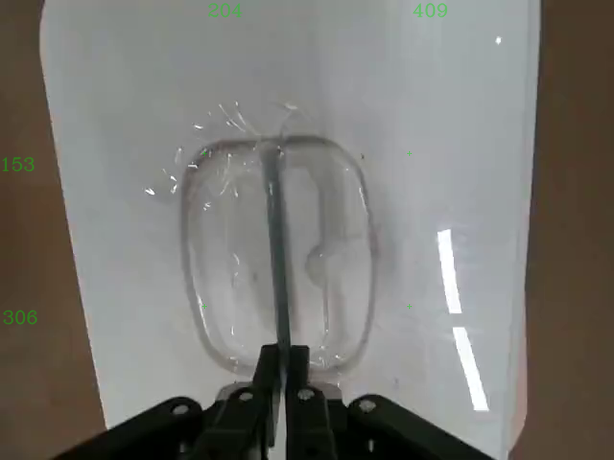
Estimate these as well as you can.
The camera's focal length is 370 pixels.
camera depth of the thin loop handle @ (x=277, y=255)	189 millimeters.
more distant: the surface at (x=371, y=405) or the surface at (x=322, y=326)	The surface at (x=322, y=326).
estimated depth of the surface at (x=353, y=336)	192 millimeters.
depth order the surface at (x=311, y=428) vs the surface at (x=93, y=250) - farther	The surface at (x=93, y=250).
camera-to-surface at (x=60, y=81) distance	196 millimeters.
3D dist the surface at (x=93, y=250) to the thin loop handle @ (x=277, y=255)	108 millimeters.
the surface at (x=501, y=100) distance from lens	165 millimeters.
